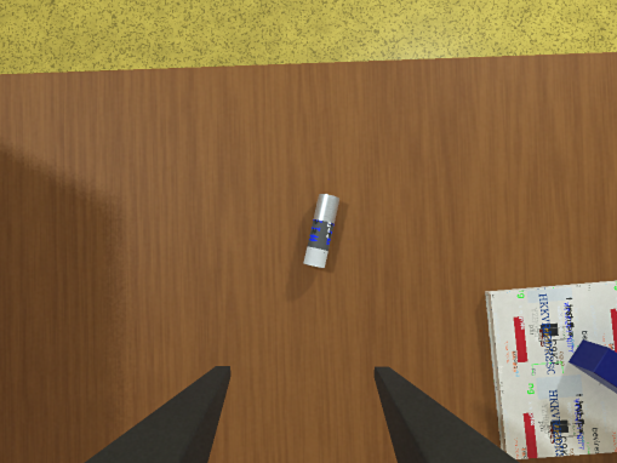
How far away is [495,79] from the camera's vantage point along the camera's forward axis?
15.33 inches

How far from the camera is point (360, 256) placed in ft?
1.232

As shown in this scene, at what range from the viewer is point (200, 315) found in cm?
36.9

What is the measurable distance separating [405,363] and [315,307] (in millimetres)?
105

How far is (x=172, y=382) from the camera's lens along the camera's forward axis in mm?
364

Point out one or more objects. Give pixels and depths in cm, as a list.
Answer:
- book (563, 393): 36.0 cm
- battery (321, 230): 35.5 cm

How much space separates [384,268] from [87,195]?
12.30 inches

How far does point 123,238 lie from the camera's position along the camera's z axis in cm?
37.2

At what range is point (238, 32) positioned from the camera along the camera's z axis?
1.159m

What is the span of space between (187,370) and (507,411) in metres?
0.314

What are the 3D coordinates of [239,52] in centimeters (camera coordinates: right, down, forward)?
(-21.5, -54.6, 115.5)

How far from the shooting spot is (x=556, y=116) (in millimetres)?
388

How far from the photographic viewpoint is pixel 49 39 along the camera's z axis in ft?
3.764

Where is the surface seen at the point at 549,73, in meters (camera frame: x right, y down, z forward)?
(0.241, -0.158, 0.391)

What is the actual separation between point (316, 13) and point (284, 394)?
3.782 ft
